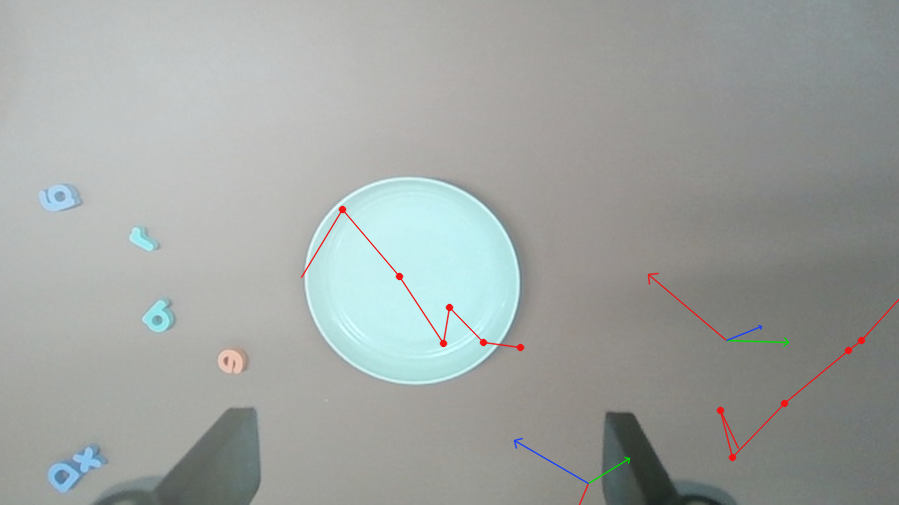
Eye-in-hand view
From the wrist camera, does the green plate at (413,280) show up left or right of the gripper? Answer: left
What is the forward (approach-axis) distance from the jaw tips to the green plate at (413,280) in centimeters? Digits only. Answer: 39.5
